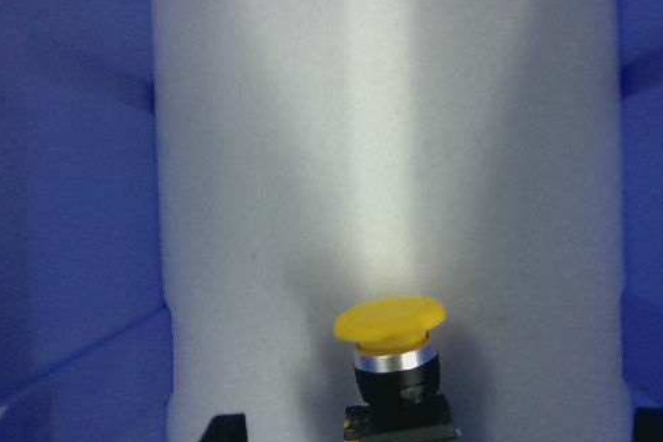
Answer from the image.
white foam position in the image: x=388, y=102
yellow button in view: Yes
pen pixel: No pen visible
